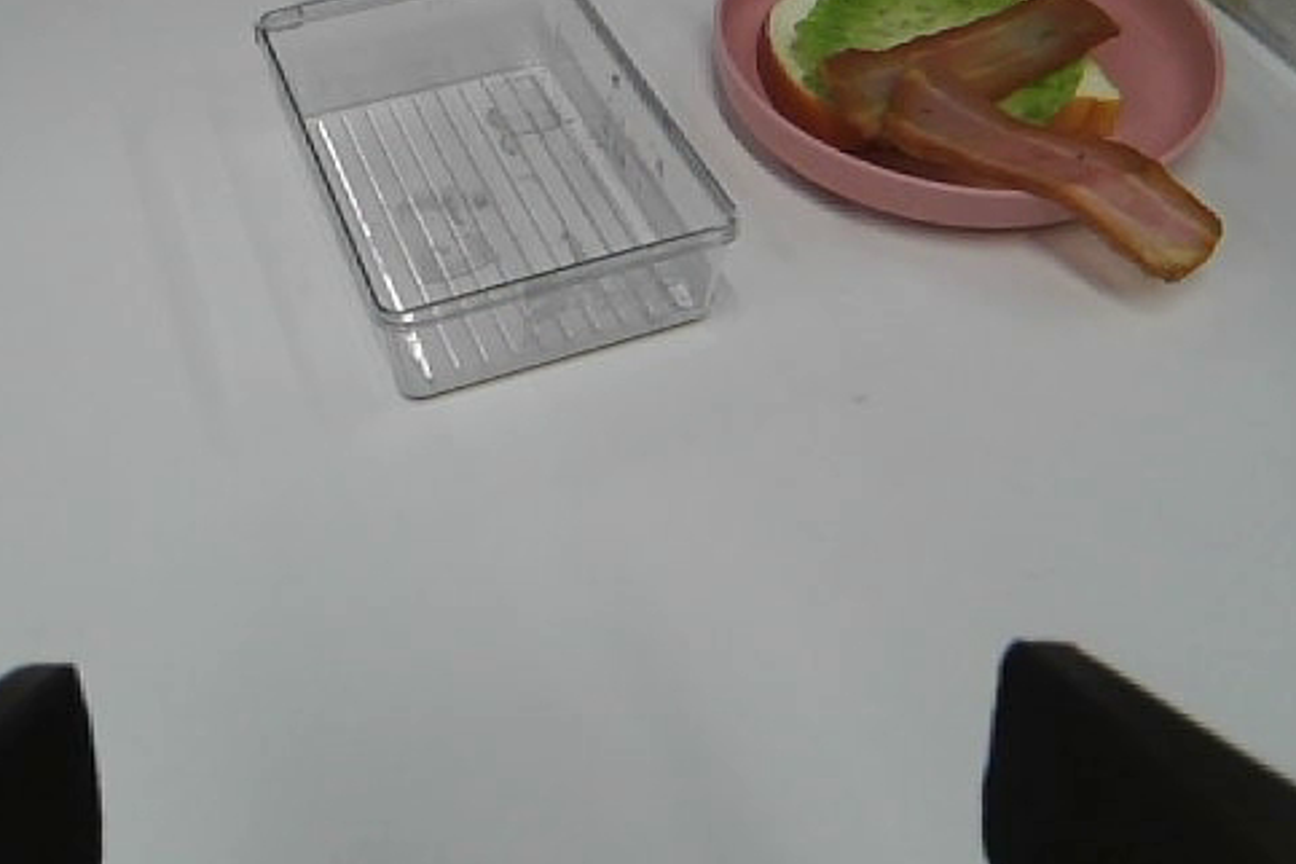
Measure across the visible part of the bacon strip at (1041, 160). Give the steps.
Physical size ≈ 13.0 cm
Edge pixels: (895, 88), (1213, 245)
Size in pixels = sqrt((1213 - 895)^2 + (245 - 88)^2) = 355 px
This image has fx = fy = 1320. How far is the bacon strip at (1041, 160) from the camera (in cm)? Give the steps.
Depth = focal length * physical size / size in pixels = 1320 * 13.0 / 355 = 48.3 cm
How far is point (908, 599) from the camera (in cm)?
41.6
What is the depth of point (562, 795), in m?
0.374
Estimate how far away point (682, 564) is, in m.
0.425
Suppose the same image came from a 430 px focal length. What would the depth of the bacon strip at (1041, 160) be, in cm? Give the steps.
Depth = focal length * physical size / size in pixels = 430 * 13.0 / 355 = 15.7 cm
